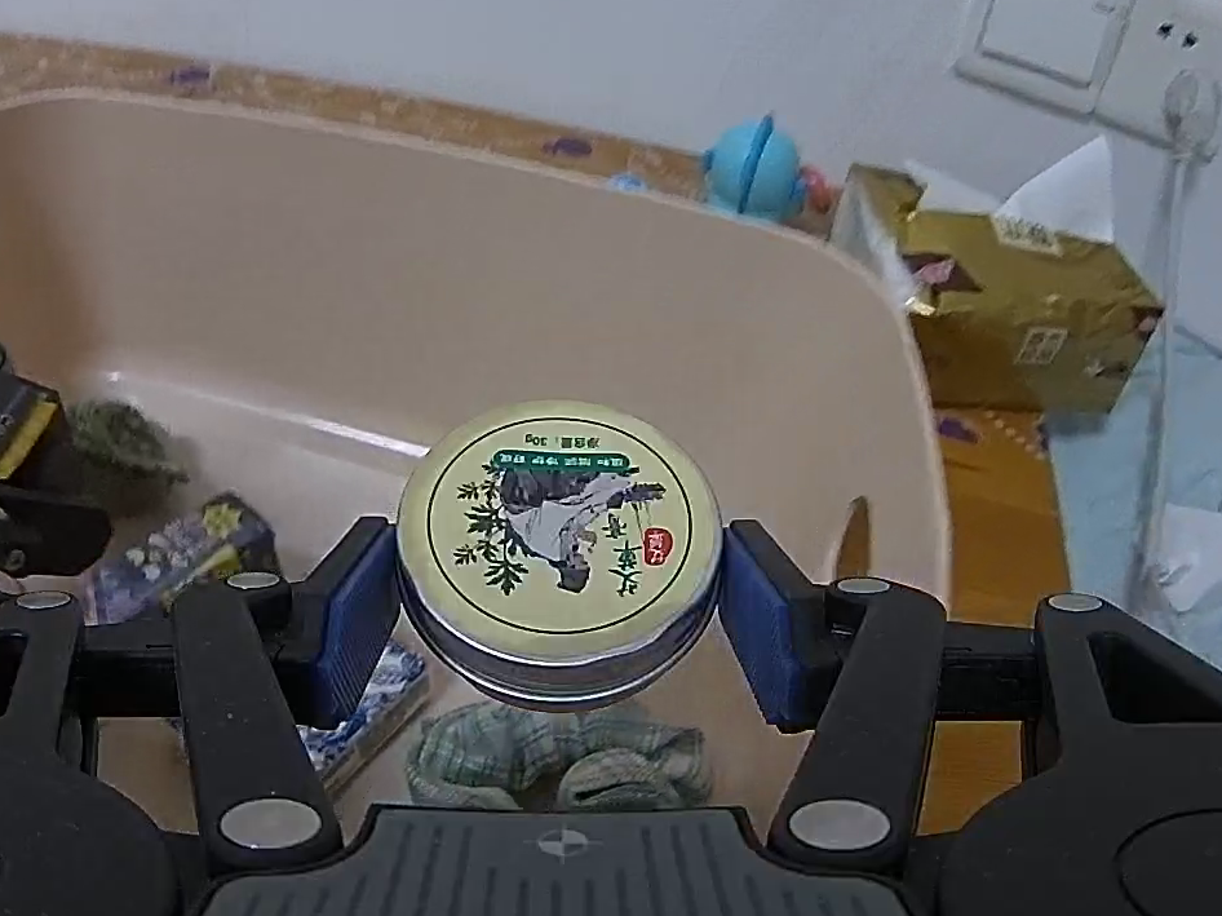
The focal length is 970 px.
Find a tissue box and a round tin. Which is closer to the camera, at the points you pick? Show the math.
Tissue box: at (1018, 313), depth ≈ 36.5 cm
Round tin: at (558, 540), depth ≈ 13.4 cm
Depths: 13.4 < 36.5
Answer: round tin
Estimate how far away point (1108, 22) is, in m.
0.45
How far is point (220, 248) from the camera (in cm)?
31.3
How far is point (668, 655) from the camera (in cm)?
12.8
